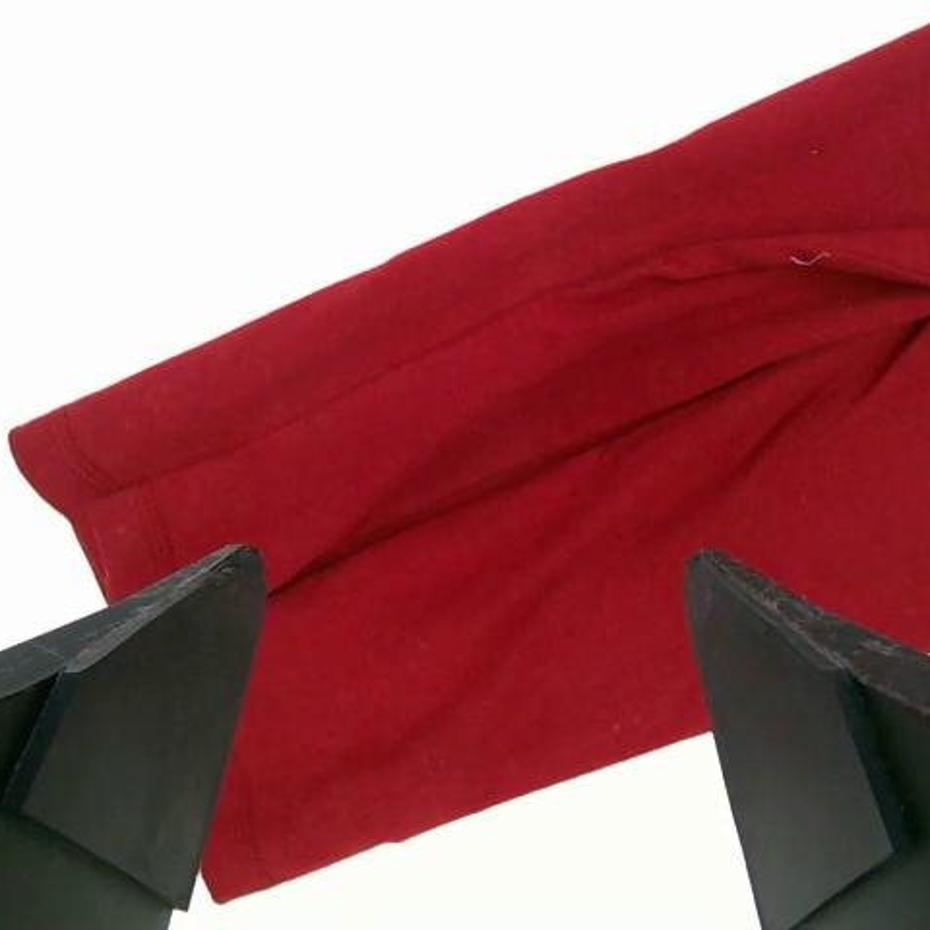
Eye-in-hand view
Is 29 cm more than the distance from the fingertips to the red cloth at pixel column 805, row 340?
Yes
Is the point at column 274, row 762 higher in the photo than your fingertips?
No
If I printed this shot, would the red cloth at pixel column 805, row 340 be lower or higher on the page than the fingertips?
Higher
